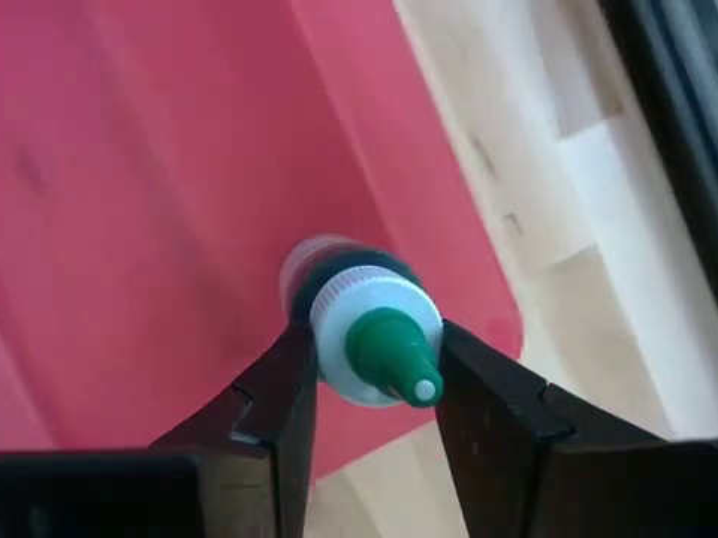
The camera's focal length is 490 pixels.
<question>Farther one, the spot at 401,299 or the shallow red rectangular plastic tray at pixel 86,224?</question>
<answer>That's the shallow red rectangular plastic tray at pixel 86,224.</answer>
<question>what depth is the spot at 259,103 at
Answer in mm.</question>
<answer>I'd say 209 mm.</answer>
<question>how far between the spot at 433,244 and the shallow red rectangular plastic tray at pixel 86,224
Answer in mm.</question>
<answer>About 149 mm.</answer>
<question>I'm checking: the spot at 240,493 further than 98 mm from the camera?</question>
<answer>no</answer>
